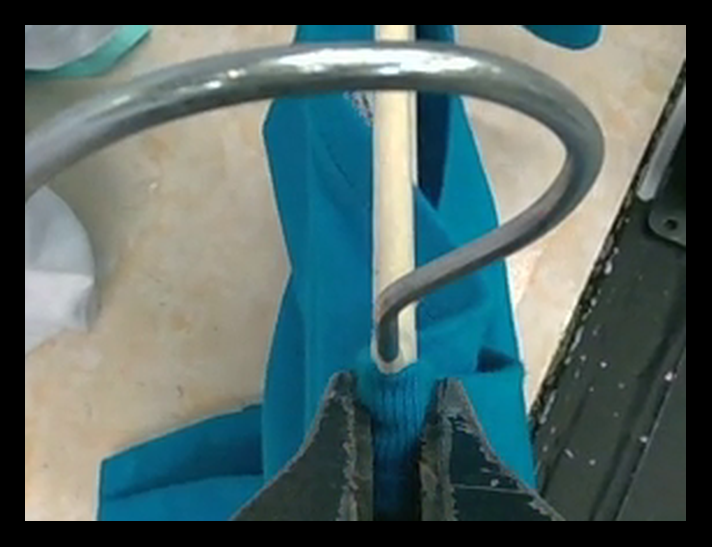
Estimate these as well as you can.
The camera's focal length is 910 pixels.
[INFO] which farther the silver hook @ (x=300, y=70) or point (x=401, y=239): point (x=401, y=239)
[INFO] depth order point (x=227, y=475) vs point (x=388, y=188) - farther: point (x=227, y=475)
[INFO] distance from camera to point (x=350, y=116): 16.3 cm
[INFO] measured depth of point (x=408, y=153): 13.9 cm
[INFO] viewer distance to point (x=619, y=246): 54.5 cm
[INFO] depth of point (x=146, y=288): 55.3 cm
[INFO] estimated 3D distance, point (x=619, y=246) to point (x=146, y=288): 28.8 cm
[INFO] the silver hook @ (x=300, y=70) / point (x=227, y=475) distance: 40.8 cm
